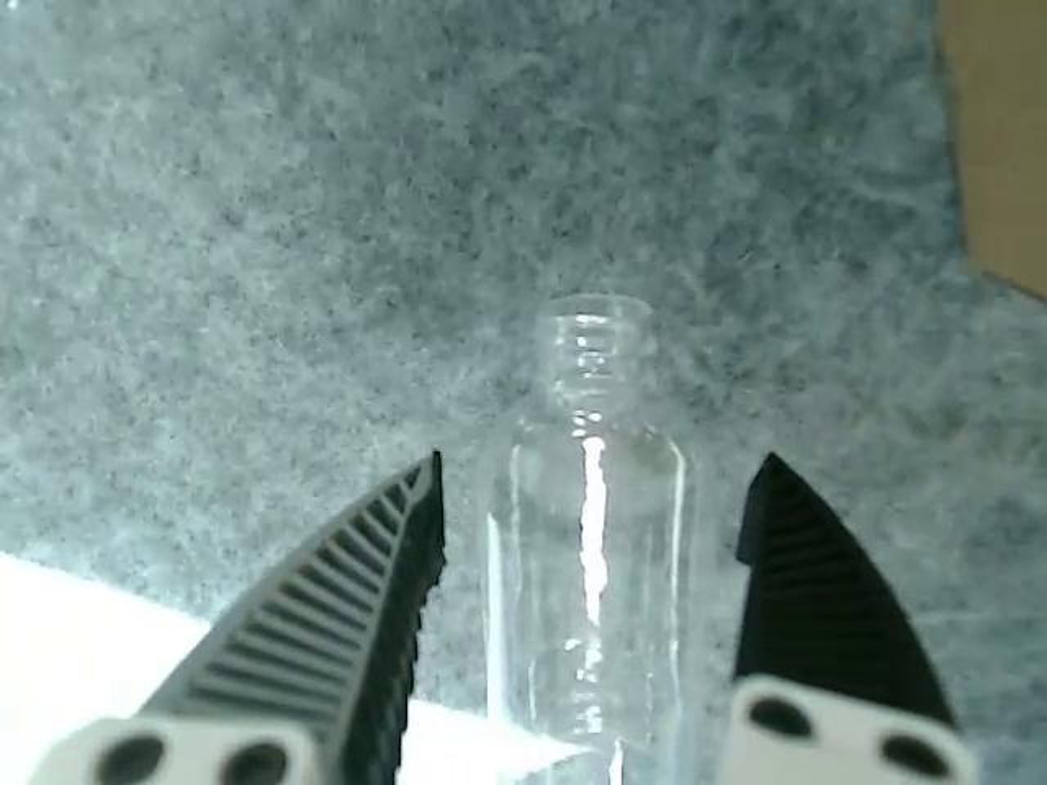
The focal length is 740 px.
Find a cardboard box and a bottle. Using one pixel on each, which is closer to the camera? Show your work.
Cardboard box: pixel (1002, 221), depth ≈ 12.1 cm
Bottle: pixel (586, 470), depth ≈ 14.1 cm
Depths: 12.1 < 14.1
Closer: cardboard box
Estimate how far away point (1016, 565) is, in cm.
15.3
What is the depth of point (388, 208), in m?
0.138
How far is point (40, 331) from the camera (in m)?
0.153
